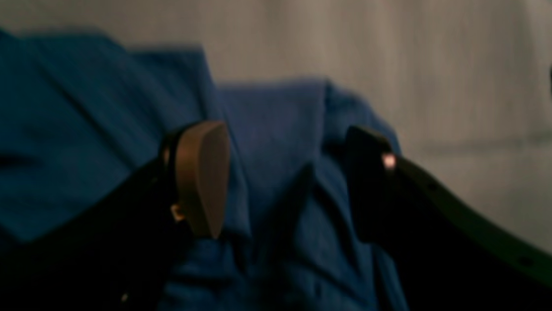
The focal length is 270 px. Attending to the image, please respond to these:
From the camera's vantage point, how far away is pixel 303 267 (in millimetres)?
144

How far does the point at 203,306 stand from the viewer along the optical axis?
143 millimetres

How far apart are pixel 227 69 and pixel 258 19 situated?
3.5 cm

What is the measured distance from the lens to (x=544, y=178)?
0.145 meters

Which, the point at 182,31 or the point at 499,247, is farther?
the point at 182,31

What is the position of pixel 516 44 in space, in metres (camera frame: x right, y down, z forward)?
(0.137, -0.063, 0.150)

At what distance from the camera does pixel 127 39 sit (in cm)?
16.4

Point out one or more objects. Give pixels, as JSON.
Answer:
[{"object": "blue fabric", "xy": [275, 129]}]

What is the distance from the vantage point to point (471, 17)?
15.2 cm

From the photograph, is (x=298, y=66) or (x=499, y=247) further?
(x=298, y=66)

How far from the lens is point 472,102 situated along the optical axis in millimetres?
150

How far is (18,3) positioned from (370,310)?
27.2cm

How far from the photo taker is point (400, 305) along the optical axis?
5.33 inches

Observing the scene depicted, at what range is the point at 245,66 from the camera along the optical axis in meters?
0.159

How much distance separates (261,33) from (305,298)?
14.9 cm

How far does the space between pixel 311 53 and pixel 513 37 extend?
0.116 m

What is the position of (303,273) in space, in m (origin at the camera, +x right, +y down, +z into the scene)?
(0.015, 0.062, 0.142)
